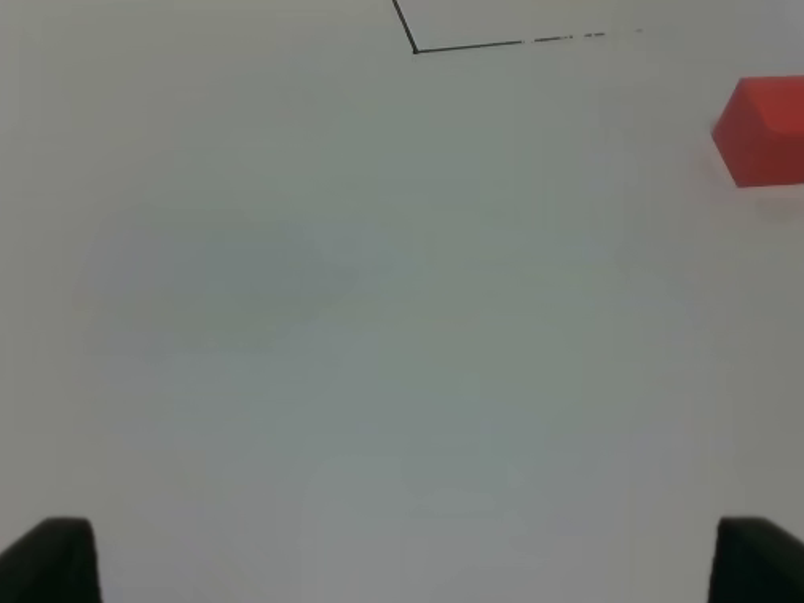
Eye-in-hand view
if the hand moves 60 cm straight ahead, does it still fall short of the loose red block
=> no
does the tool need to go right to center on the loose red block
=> yes
